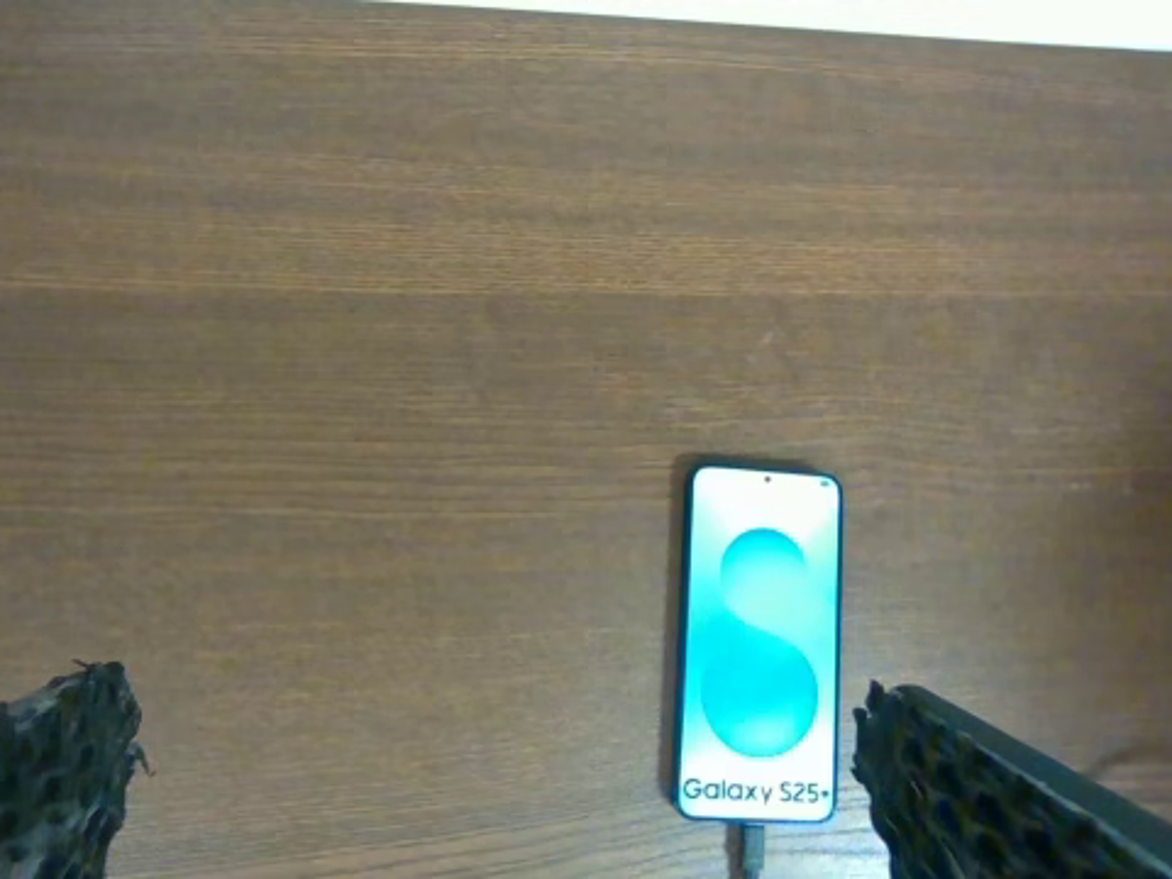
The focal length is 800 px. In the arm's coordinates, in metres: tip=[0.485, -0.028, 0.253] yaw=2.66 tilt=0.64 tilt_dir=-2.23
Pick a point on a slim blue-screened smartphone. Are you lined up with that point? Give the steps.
Slim blue-screened smartphone: pixel (763, 513)
Spot straight below the gripper: (429, 617)
Gap right in the image ≈ 0.154 m
Gap up in the image ≈ 0.048 m
Image right, in the arm's axes = (cos(yaw), sin(yaw)) = (cos(2.66), sin(2.66)) = (-0.886, 0.463)
Image up, in the arm's axes = (-sin(yaw), cos(yaw)) = (-0.463, -0.886)
Move = gap right · image right + gap up · image up = 0.154 · (-0.886, 0.463) + 0.048 · (-0.463, -0.886) = (-0.159, 0.029) m
Target = tip + move = (0.485, -0.028) + (-0.159, 0.029) = (0.326, 0.001) m
Distance to move = √((-0.159)² + 0.029²) = 0.162 m
Lined up (within 0.02 m)? 0.162 ≥ 0.02, so no
